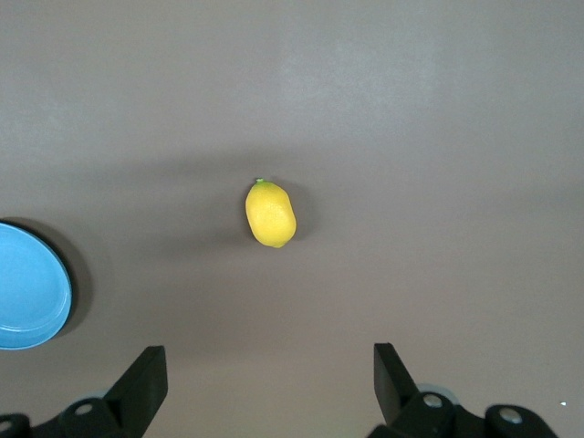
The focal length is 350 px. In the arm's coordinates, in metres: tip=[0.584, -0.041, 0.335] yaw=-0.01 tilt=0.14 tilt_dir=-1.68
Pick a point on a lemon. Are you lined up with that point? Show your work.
Lemon: at (268, 207)
Where the gripper would land: (286, 209)
Gap right in the picture ≈ -0.021 m
Gap up in the picture ≈ 0.004 m
Picture right, in the arm's axes = (cos(yaw), sin(yaw)) = (cos(-0.01), sin(-0.01)) = (1.000, -0.010)
Picture up, in the arm's axes = (-sin(yaw), cos(yaw)) = (0.010, 1.000)
Move = gap right · picture right + gap up · picture up = -0.021 · (1.000, -0.010) + 0.004 · (0.010, 1.000) = (-0.021, 0.004) m
Goal = tip + move = (0.584, -0.041) + (-0.021, 0.004) = (0.563, -0.037) m
Length of the move = √((-0.021)² + 0.004²) = 0.021 m
Lined up (within 0.02 m)? 0.021 ≥ 0.02, so no
